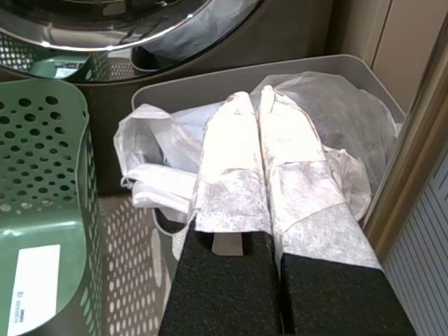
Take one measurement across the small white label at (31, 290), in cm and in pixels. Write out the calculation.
Physical size ≈ 7.5 cm
Edge pixels: (13, 288), (57, 293)
Apparent size = √((57 - 13)² + (293 - 288)²) = 44 px
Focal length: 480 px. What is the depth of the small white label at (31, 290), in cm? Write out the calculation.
Distance = focal length · physical size / apparent size = 480 · 7.5 / 44 = 81.8 cm
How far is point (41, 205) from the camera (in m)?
0.84
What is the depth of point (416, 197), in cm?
42.1
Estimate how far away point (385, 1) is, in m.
0.65
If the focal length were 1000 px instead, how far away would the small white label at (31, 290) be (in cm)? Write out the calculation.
Distance = focal length · physical size / apparent size = 1000 · 7.5 / 44 = 170.5 cm
